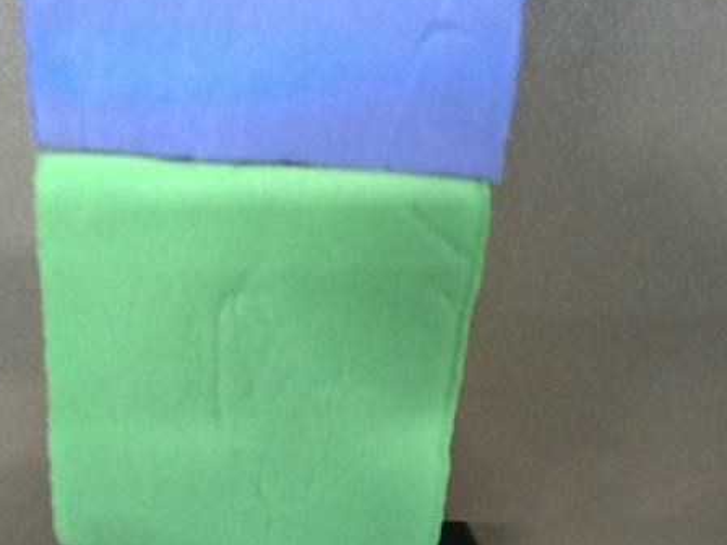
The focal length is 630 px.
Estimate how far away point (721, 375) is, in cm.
13.8
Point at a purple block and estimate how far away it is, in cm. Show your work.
Position in the image: (323, 46)
Opposite edges: (28, 52), (518, 52)
Size in the image = 518 - 28 = 490 px
Actual size: about 6.0 cm
Depth = focal length * actual size / size in the image = 630 * 6.0 / 490 = 7.7 cm
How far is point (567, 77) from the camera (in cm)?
12.5
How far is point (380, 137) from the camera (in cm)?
7.7
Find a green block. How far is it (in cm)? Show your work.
Position in the image: (255, 323)
Opposite edges: (46, 353), (459, 381)
Size in the image = sqrt((459 - 46)^2 + (381 - 353)^2) = 414 px
Actual size: about 5.7 cm
Depth = focal length * actual size / size in the image = 630 * 5.7 / 414 = 8.7 cm
